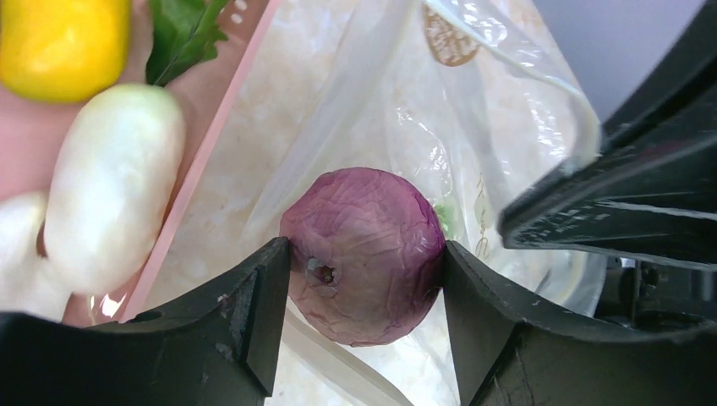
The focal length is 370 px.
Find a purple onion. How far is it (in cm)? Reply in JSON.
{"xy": [359, 226], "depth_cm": 12.9}
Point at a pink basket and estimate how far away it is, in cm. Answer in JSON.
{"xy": [35, 123], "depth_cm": 22.5}
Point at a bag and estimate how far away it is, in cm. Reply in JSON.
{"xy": [449, 107], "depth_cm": 38.3}
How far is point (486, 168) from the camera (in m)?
0.395
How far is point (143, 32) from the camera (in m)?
0.263
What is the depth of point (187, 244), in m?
0.255
